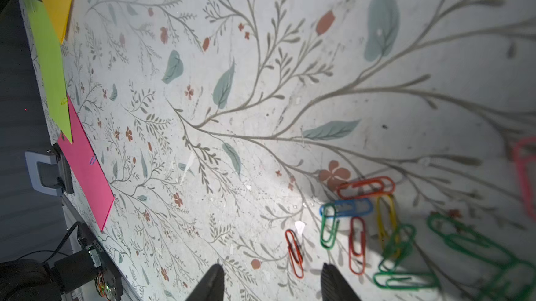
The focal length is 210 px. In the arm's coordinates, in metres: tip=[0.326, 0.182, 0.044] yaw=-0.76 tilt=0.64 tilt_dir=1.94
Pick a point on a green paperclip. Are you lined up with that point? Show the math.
Green paperclip: at (327, 243)
Going straight down, the gripper lands at: (308, 239)
Gap right in the image ≈ 0.011 m
Gap up in the image ≈ 0.001 m
Image right, in the arm's axes = (cos(yaw), sin(yaw)) = (cos(-0.76), sin(-0.76)) = (0.725, -0.689)
Image up, in the arm's axes = (-sin(yaw), cos(yaw)) = (0.689, 0.725)
Move = gap right × image right + gap up × image up = 0.011 × (0.725, -0.689) + 0.001 × (0.689, 0.725) = (0.009, -0.007) m
Goal = tip + move = (0.326, 0.182) + (0.009, -0.007) = (0.335, 0.175) m
Length of the move = √(0.009² + (-0.007)²) = 0.011 m
Lined up (within 0.02 m)? 0.011 < 0.02, so yes
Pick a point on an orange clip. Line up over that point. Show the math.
Orange clip: at (295, 257)
Going straight down, the gripper lands at: (308, 239)
Gap right in the image ≈ -0.009 m
Gap up in the image ≈ -0.015 m
Image right, in the arm's axes = (cos(yaw), sin(yaw)) = (cos(-0.76), sin(-0.76)) = (0.725, -0.689)
Image up, in the arm's axes = (-sin(yaw), cos(yaw)) = (0.689, 0.725)
Move = gap right × image right + gap up × image up = -0.009 × (0.725, -0.689) + (-0.015) × (0.689, 0.725) = (-0.017, -0.005) m
Goal = tip + move = (0.326, 0.182) + (-0.017, -0.005) = (0.309, 0.177) m
Length of the move = √((-0.017)² + (-0.005)²) = 0.018 m
Already lined up (within 0.02 m)? 0.018 < 0.02, so yes
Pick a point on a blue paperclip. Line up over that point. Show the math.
Blue paperclip: at (352, 212)
Going straight down, the gripper lands at: (308, 239)
Gap right in the image ≈ 0.024 m
Gap up in the image ≈ 0.023 m
Image right, in the arm's axes = (cos(yaw), sin(yaw)) = (cos(-0.76), sin(-0.76)) = (0.725, -0.689)
Image up, in the arm's axes = (-sin(yaw), cos(yaw)) = (0.689, 0.725)
Move = gap right × image right + gap up × image up = 0.024 × (0.725, -0.689) + 0.023 × (0.689, 0.725) = (0.033, 0.000) m
Goal = tip + move = (0.326, 0.182) + (0.033, 0.000) = (0.359, 0.182) m
Length of the move = √(0.033² + 0.000²) = 0.033 m
Already lined up (within 0.02 m)? 0.033 ≥ 0.02, so no
